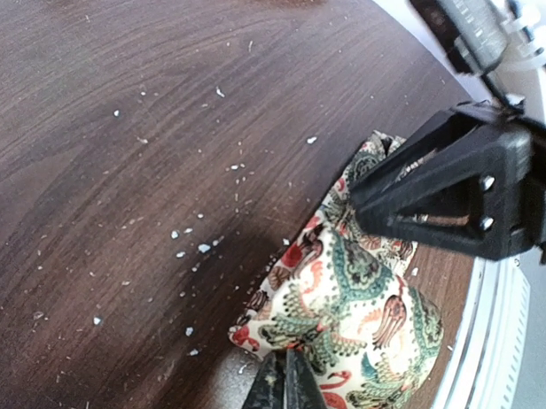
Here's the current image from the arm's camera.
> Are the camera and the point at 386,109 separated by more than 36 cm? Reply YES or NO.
NO.
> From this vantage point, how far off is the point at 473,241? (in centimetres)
11.7
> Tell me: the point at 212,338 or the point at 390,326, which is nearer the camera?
point at 390,326
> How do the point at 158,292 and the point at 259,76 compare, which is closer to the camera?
point at 158,292
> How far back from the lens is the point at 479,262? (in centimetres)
23.0
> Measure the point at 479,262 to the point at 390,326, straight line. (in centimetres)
20.8
